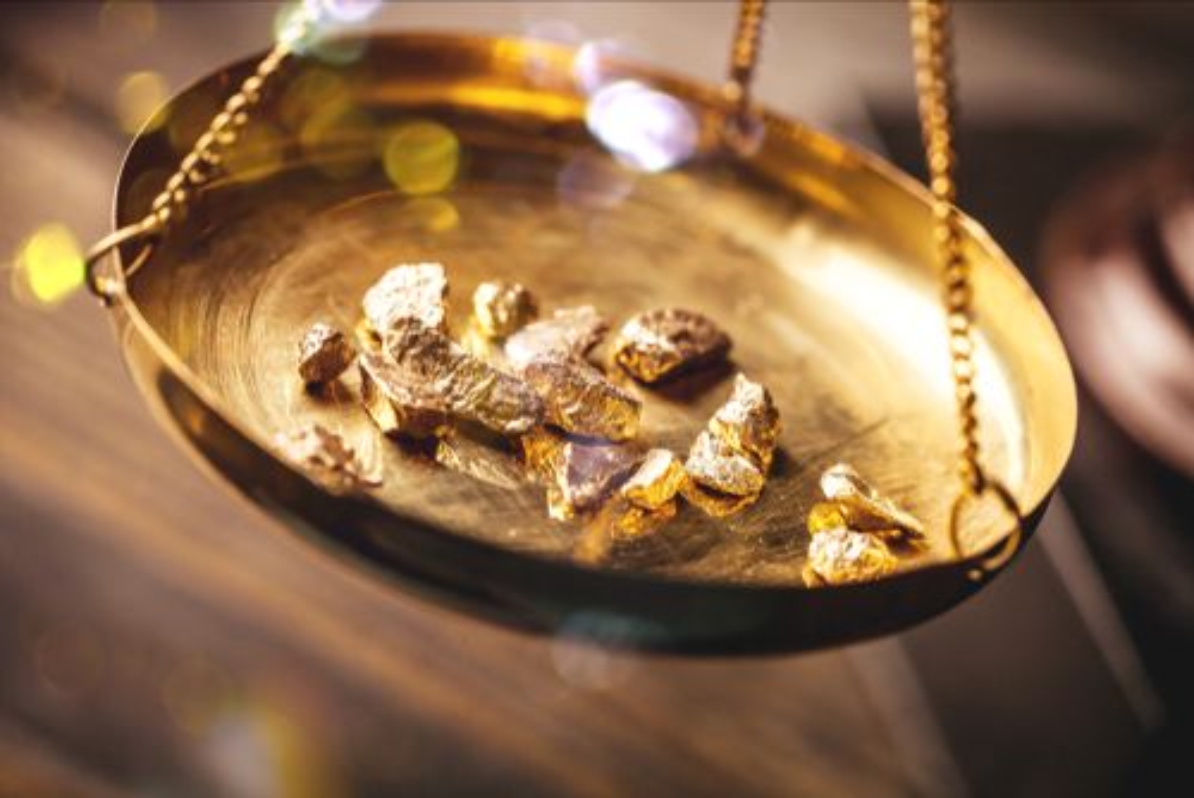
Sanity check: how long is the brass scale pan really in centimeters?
The true length of the brass scale pan, not its pixel size, is 11.0 centimetres.
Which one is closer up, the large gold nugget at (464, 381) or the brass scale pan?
Of the large gold nugget at (464, 381) and the brass scale pan, the lower depth value goes to the large gold nugget.
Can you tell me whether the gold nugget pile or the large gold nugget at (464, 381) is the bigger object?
Size-wise, of the gold nugget pile and the large gold nugget at (464, 381), the bigger one is the gold nugget pile.
